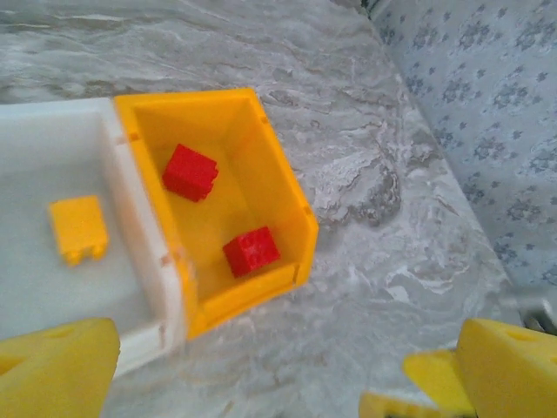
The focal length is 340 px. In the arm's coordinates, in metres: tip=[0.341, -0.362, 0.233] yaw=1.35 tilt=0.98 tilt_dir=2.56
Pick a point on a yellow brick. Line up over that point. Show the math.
Yellow brick: at (78, 228)
Where the gripper would land: (165, 357)
Error right in the image ≈ -0.073 m
Error up in the image ≈ 0.082 m
Image right, in the arm's axes = (cos(yaw), sin(yaw)) = (cos(1.35), sin(1.35)) = (0.219, 0.976)
Image up, in the arm's axes = (-sin(yaw), cos(yaw)) = (-0.976, 0.219)
Move = error right × image right + error up × image up = -0.073 × (0.219, 0.976) + 0.082 × (-0.976, 0.219) = (-0.096, -0.053) m
Target = tip + move = (0.341, -0.362) + (-0.096, -0.053) = (0.245, -0.415) m
Distance to move = √((-0.096)² + (-0.053)²) = 0.110 m
Lined up already (within 0.02 m)? 0.110 ≥ 0.02, so no
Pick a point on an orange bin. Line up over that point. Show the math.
Orange bin: at (280, 173)
Where the gripper would land: (165, 357)
Error right in the image ≈ 0.067 m
Error up in the image ≈ 0.145 m
Image right, in the arm's axes = (cos(yaw), sin(yaw)) = (cos(1.35), sin(1.35)) = (0.219, 0.976)
Image up, in the arm's axes = (-sin(yaw), cos(yaw)) = (-0.976, 0.219)
Move = error right × image right + error up × image up = 0.067 × (0.219, 0.976) + 0.145 × (-0.976, 0.219) = (-0.127, 0.097) m
Target = tip + move = (0.341, -0.362) + (-0.127, 0.097) = (0.214, -0.265) m
Distance to move = √((-0.127)² + 0.097²) = 0.160 m
Lined up already (within 0.02 m)? 0.160 ≥ 0.02, so no
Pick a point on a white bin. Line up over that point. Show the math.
White bin: at (52, 138)
Where the gripper would land: (165, 357)
Error right in the image ≈ -0.103 m
Error up in the image ≈ 0.139 m
Image right, in the arm's axes = (cos(yaw), sin(yaw)) = (cos(1.35), sin(1.35)) = (0.219, 0.976)
Image up, in the arm's axes = (-sin(yaw), cos(yaw)) = (-0.976, 0.219)
Move = error right × image right + error up × image up = -0.103 × (0.219, 0.976) + 0.139 × (-0.976, 0.219) = (-0.158, -0.070) m
Target = tip + move = (0.341, -0.362) + (-0.158, -0.070) = (0.183, -0.432) m
Distance to move = √((-0.158)² + (-0.070)²) = 0.173 m
Lined up already (within 0.02 m)? 0.173 ≥ 0.02, so no
